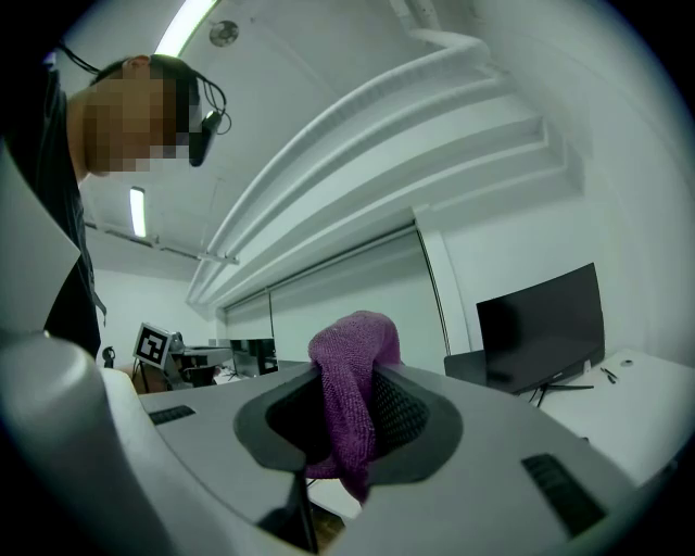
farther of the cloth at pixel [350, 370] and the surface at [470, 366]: The surface at [470, 366].
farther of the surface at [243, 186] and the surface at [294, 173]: The surface at [243, 186].
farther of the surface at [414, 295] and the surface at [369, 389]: The surface at [414, 295].
